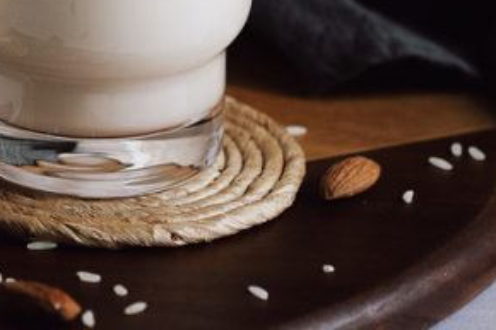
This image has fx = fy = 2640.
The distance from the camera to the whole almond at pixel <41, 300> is 61 centimeters.
